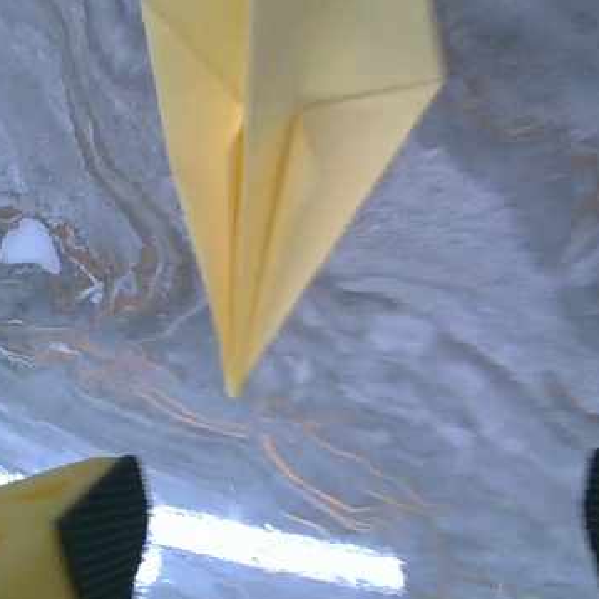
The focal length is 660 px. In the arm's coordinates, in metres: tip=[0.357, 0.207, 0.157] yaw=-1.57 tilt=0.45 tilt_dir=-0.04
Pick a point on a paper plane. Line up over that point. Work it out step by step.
Paper plane: pixel (283, 86)
Spot straight below the gripper: (356, 340)
Gap right in the picture ≈ -0.023 m
Gap up in the picture ≈ 0.088 m
Picture right, in the arm's axes = (cos(yaw), sin(yaw)) = (cos(-1.57), sin(-1.57)) = (0.001, -1.000)
Picture up, in the arm's axes = (-sin(yaw), cos(yaw)) = (1.000, 0.001)
Move = gap right · picture right + gap up · picture up = -0.023 · (0.001, -1.000) + 0.088 · (1.000, 0.001) = (0.088, 0.023) m
Goal = tip + move = (0.357, 0.207) + (0.088, 0.023) = (0.445, 0.230) m
Distance to move = √(0.088² + 0.023²) = 0.091 m
Lined up before the move (within 0.02 m)? 0.091 ≥ 0.02, so no
